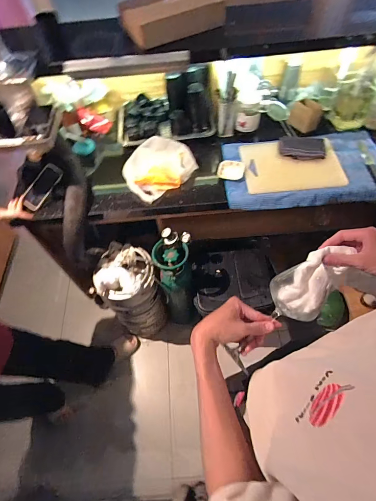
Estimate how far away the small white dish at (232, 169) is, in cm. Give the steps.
Edges: (217, 170), (244, 170)
Actual size ≈ 10.3 cm
Size in the image = 244 − 217 = 27 px
Focal length ≈ 290 px
Distance from the camera = focal length × actual size ÷ size in the image = 290 × 10.3 ÷ 27 = 110.6 cm
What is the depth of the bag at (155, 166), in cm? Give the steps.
Edges: (130, 191), (188, 146)
Actual size ≈ 26.9 cm
Size in the image = √((188 − 130)² + (191 − 146)²) = 73 px
Distance from the camera = focal length × actual size ÷ size in the image = 290 × 26.9 ÷ 73 = 106.9 cm
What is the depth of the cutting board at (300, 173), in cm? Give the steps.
Edges: (244, 170), (339, 161)
Actual size ≈ 35.4 cm
Size in the image = √((339 − 244)² + (170 − 161)²) = 95 px
Distance from the camera = focal length × actual size ÷ size in the image = 290 × 35.4 ÷ 95 = 108.1 cm
